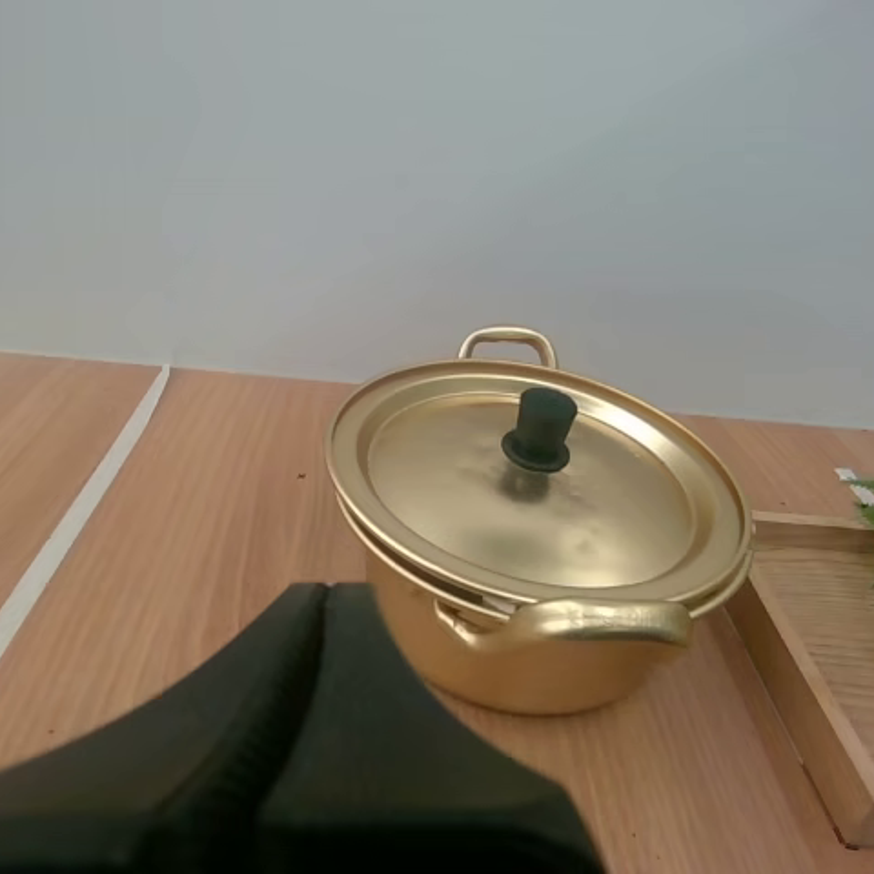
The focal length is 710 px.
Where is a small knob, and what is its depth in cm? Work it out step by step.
Pixel: (534, 445)
Edge pixels: (532, 470), (546, 388)
Size in pixels = √((546 - 532)² + (470 - 388)²) = 83 px
True size ≈ 3.3 cm
Depth = focal length · true size / size in pixels = 710 · 3.3 / 83 = 28.2 cm
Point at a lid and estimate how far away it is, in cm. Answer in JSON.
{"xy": [530, 483], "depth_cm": 27.4}
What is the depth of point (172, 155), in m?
0.423
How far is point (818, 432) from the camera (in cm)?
50.4
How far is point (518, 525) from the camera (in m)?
0.254
